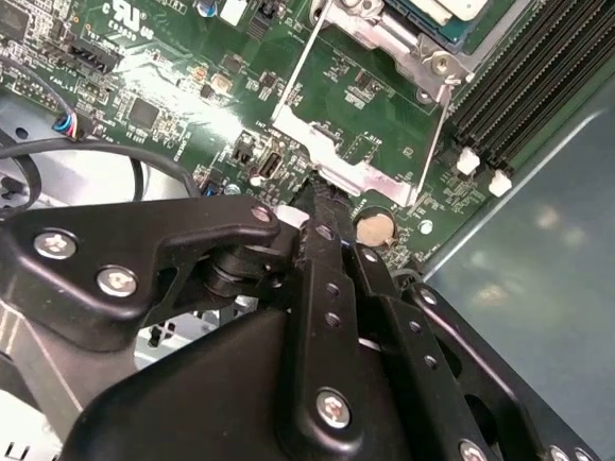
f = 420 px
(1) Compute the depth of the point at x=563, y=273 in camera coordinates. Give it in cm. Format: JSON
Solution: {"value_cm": 22.2}
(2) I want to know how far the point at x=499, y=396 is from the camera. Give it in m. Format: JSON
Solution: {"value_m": 0.098}
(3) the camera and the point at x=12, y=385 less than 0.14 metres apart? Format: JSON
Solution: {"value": true}
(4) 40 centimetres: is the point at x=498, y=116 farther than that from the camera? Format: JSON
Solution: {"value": false}
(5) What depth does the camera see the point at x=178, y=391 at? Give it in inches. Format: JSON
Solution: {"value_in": 2.4}
